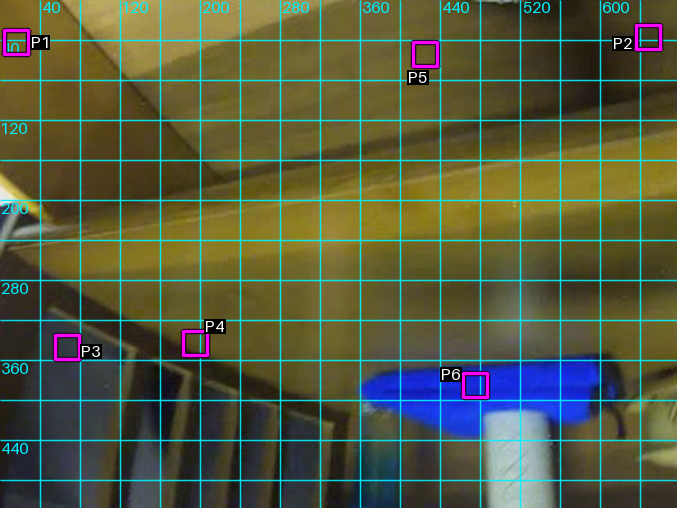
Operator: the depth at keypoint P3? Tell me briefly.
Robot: Close to 0.289 meters.
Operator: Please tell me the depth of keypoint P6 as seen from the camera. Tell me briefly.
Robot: It's 0.292 meters away.
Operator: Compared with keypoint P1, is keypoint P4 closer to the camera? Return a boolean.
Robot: false
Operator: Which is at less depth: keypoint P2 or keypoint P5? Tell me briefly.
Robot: Keypoint P2 sits closer.
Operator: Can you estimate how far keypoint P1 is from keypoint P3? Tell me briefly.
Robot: About 0.179 meters apart.
